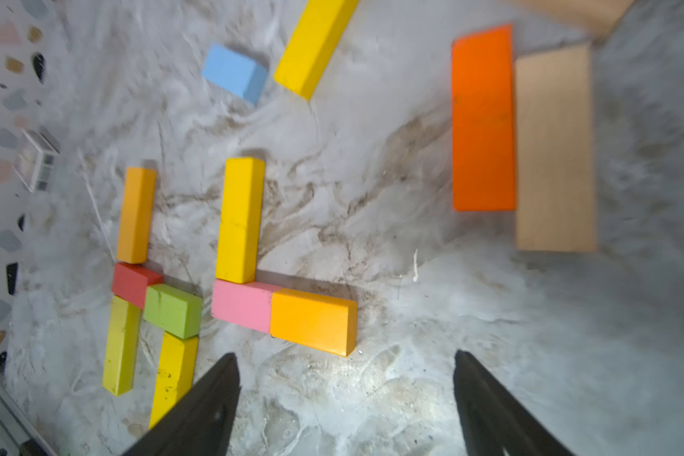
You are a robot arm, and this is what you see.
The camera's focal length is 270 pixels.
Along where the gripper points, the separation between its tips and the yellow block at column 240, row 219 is 0.121 metres.
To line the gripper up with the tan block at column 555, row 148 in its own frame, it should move 0.097 metres right and 0.056 metres up.
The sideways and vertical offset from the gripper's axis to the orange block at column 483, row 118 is 0.069 metres right and 0.066 metres up.
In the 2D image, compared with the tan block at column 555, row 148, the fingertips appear lower.
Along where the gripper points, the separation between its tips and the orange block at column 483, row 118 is 0.084 metres.
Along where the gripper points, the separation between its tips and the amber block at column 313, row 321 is 0.065 metres.
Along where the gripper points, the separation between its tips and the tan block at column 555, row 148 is 0.065 metres.
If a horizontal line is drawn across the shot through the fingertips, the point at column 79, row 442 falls below it.
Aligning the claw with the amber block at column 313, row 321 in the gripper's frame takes 0.023 metres left and 0.049 metres down.
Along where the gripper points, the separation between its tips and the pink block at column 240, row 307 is 0.089 metres.
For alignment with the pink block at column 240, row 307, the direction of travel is left.
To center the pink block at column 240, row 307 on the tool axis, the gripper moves 0.082 metres left and 0.062 metres down.
